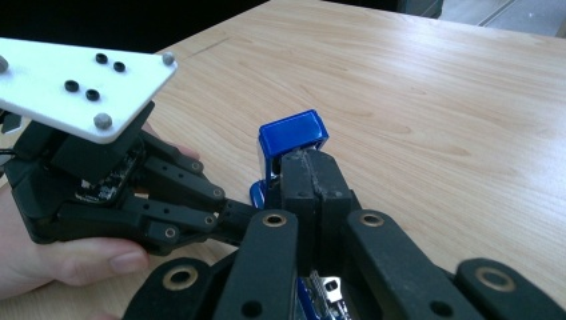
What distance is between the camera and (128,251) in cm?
14.0

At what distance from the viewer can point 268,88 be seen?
1.152ft

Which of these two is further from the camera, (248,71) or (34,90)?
(248,71)

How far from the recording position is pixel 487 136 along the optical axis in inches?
9.75

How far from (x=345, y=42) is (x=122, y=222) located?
0.377m

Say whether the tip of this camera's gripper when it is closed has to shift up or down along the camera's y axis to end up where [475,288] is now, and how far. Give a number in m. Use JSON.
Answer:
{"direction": "down", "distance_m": 0.017}

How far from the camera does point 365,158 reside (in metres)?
0.251

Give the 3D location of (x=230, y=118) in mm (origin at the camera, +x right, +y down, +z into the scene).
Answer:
(-57, -46, 321)

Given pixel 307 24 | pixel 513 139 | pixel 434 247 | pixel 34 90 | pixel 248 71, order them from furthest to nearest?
pixel 307 24
pixel 248 71
pixel 513 139
pixel 434 247
pixel 34 90

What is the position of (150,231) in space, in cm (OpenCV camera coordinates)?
(-6.5, 3.6, 14.3)

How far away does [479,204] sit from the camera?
204 mm

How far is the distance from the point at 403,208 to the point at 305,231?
0.156 meters

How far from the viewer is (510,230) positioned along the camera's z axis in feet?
0.617

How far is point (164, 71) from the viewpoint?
13.0cm

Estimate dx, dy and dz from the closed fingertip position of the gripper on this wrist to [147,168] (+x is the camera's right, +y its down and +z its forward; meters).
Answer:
(-0.085, -0.001, 0.051)

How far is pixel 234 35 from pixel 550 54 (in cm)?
42.2

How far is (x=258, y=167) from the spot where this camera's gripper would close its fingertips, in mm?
151

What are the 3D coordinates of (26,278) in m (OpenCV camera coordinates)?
(-0.130, 0.060, 0.147)

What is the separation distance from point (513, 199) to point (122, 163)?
0.253 metres

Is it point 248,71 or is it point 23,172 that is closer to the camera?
point 23,172

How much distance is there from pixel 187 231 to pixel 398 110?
0.232 meters

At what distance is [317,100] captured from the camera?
0.321 meters

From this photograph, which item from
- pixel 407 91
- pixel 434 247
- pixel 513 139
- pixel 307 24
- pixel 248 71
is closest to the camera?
pixel 434 247

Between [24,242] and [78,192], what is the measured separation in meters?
0.036

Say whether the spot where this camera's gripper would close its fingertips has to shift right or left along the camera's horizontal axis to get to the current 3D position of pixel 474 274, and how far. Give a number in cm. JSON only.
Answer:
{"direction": "right", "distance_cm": 2.8}

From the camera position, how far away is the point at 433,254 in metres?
0.184

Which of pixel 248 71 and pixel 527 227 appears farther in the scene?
pixel 248 71
